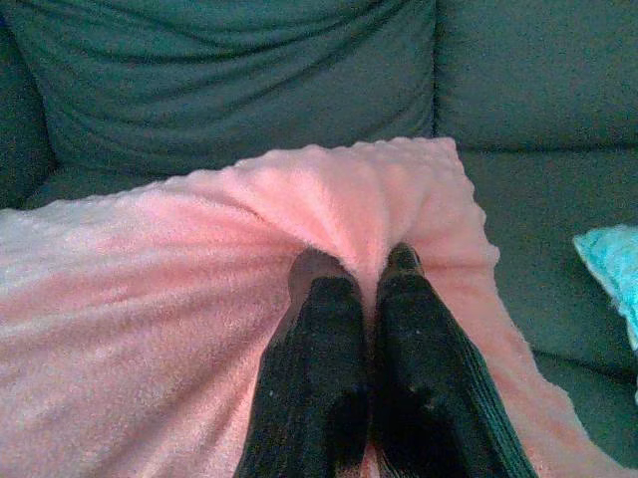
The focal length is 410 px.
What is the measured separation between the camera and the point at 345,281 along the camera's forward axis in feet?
0.250

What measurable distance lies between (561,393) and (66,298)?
13.3 centimetres

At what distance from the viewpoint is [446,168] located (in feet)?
0.484

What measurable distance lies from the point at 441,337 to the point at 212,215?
2.91 inches

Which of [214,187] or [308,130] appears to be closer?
[214,187]

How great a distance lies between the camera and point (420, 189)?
0.395 feet

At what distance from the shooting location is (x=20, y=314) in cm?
9.7

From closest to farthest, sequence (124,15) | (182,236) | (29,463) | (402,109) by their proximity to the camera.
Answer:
(29,463) → (182,236) → (124,15) → (402,109)

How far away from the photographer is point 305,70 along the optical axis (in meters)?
0.421

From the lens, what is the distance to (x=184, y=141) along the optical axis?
43.6cm

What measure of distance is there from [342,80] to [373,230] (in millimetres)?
384

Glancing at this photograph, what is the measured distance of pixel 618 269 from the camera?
0.317 metres

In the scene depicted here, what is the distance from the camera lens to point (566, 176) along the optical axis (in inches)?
18.11

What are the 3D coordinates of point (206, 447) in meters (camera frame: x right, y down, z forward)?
(-0.024, 0.044, 0.081)

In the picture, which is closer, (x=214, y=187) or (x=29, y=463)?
(x=29, y=463)

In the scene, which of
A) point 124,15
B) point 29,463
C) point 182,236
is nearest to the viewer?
point 29,463

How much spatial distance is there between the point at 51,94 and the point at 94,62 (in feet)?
0.224

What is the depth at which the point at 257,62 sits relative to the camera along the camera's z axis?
1.336 ft

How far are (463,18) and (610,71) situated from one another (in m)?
0.175

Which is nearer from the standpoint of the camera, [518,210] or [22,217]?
[22,217]

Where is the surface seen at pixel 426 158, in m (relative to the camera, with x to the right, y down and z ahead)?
(0.038, -0.028, 0.147)

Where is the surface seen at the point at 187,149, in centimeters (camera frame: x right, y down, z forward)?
(-14.9, -9.5, 44.3)

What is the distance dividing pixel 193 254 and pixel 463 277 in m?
0.079
